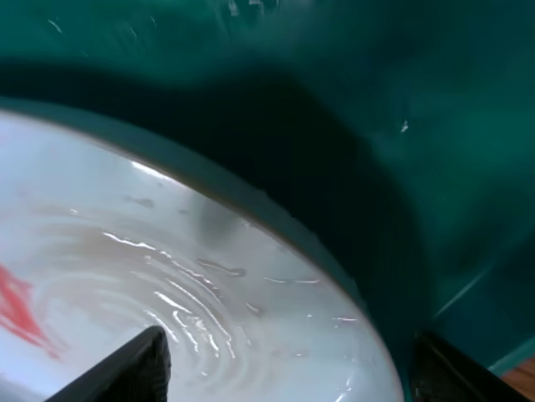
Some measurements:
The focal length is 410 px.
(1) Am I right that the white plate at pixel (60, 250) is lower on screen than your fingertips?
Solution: no
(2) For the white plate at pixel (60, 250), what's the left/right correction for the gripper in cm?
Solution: left by 6.5
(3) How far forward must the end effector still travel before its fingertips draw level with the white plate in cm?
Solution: 2.8
